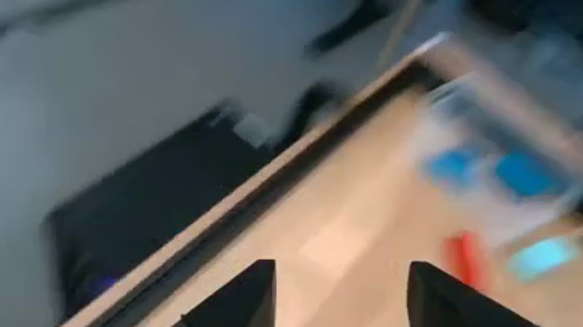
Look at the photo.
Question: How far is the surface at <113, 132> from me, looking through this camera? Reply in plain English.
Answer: The camera is 1553 millimetres from the surface at <113, 132>.

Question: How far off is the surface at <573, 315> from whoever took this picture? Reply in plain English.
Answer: Close to 530 millimetres.

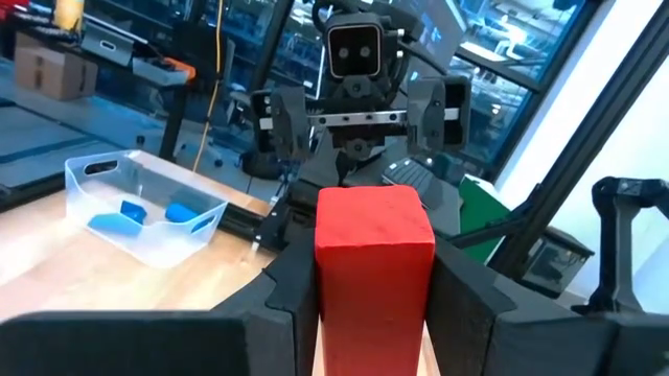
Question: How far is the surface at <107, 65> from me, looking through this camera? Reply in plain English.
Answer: The camera is 1690 millimetres from the surface at <107, 65>.

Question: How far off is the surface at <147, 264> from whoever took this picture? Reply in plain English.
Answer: Close to 463 millimetres.

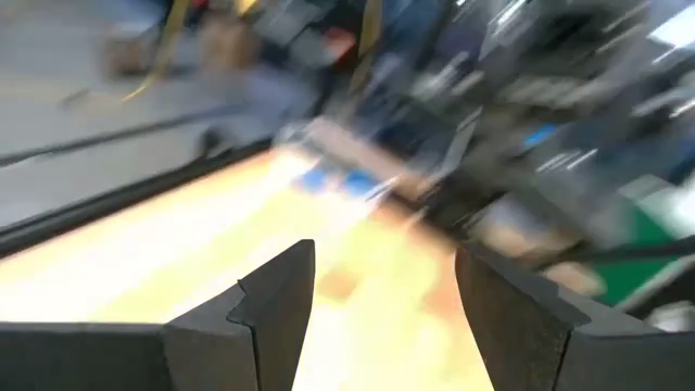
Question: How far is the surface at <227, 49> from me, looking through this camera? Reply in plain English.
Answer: The camera is 3419 millimetres from the surface at <227, 49>.

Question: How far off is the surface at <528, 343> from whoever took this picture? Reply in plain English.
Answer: Close to 66 millimetres.

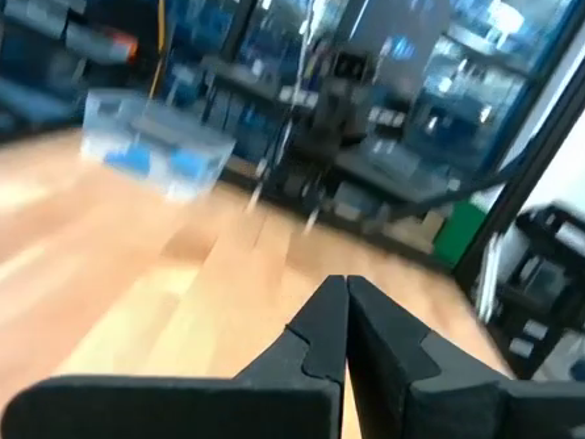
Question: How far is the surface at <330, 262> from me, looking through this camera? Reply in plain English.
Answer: The camera is 642 millimetres from the surface at <330, 262>.

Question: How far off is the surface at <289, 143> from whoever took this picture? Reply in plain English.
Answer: Close to 746 millimetres.

